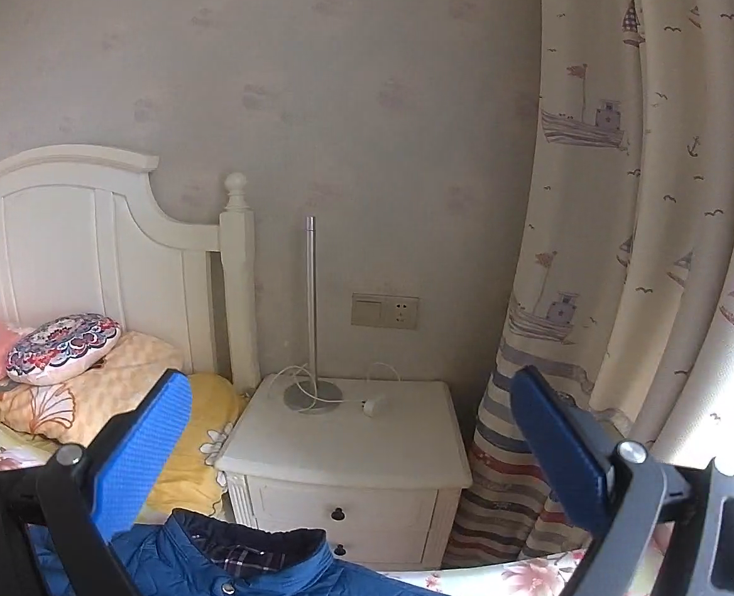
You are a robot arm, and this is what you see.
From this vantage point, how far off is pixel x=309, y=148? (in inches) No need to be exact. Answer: The distance between the lens and pixel x=309, y=148 is 37in.
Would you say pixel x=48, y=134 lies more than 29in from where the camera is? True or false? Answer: True.
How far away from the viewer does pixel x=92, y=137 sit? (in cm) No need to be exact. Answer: Relative to the camera, pixel x=92, y=137 sits at a depth of 93cm.
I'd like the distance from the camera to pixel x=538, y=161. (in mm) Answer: The estimated depth of pixel x=538, y=161 from the camera is 709mm.
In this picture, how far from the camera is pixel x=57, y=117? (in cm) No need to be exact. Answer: From the lens, pixel x=57, y=117 is about 91cm away.
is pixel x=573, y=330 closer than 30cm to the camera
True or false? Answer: False.
